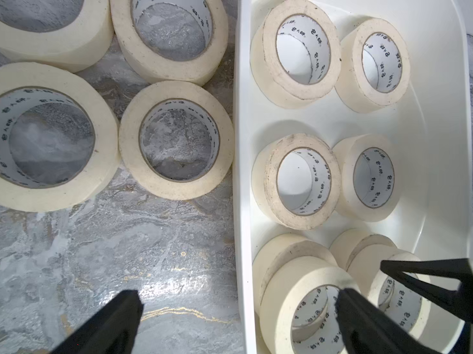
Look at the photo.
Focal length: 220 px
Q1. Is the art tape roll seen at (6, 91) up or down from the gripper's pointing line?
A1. up

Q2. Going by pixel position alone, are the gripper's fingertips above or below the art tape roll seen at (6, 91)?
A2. below

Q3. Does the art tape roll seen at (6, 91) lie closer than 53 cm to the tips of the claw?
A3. yes

